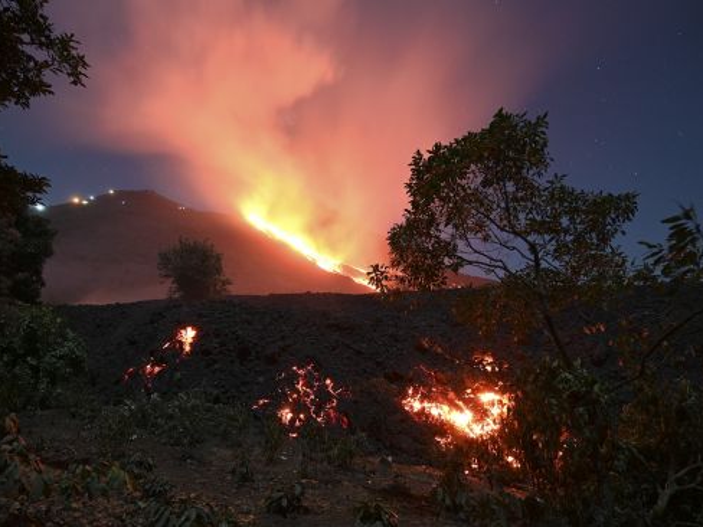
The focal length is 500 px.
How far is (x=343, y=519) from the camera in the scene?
8139mm

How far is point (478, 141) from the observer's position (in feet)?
34.8

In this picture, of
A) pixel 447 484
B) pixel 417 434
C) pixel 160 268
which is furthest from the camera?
pixel 160 268

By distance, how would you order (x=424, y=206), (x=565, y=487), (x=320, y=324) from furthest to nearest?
(x=320, y=324)
(x=424, y=206)
(x=565, y=487)

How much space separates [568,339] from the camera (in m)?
23.1

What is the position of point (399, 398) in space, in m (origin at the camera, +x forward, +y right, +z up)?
(17.36, 1.62, -4.63)

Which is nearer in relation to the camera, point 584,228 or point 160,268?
point 584,228

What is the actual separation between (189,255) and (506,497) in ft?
127

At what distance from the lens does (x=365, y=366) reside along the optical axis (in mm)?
19227

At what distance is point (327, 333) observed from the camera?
2112 centimetres

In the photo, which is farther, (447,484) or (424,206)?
(424,206)

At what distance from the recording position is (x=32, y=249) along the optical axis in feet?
95.9

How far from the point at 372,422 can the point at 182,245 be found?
33527mm

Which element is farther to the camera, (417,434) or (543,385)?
(417,434)

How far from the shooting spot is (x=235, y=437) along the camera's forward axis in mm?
13044

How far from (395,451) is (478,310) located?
17.7ft

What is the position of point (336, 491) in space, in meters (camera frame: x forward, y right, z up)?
(9.69, -0.31, -4.43)

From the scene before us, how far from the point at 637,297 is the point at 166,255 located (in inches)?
1384

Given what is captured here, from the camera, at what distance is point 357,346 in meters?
20.6

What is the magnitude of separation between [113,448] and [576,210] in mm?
11451

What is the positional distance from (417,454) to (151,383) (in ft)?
32.4

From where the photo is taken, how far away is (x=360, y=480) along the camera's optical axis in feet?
35.1

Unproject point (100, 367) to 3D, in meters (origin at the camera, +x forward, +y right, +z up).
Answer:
(20.02, -10.55, -4.39)
